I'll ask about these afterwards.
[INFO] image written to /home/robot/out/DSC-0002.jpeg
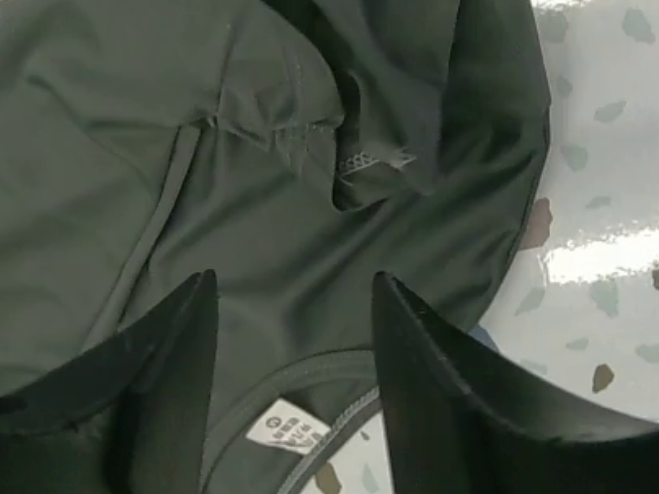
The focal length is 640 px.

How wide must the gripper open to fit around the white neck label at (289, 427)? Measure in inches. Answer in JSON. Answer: {"estimate_in": 1}
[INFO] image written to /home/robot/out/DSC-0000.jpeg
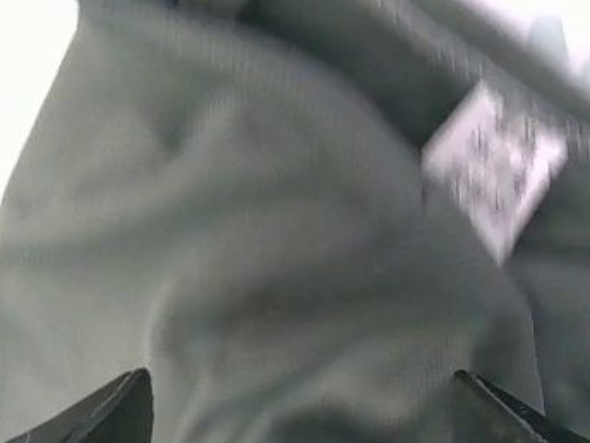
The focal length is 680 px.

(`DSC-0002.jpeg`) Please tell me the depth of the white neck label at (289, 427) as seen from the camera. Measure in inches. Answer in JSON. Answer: {"estimate_in": 12}
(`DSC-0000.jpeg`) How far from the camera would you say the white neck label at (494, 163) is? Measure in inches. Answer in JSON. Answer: {"estimate_in": 5}
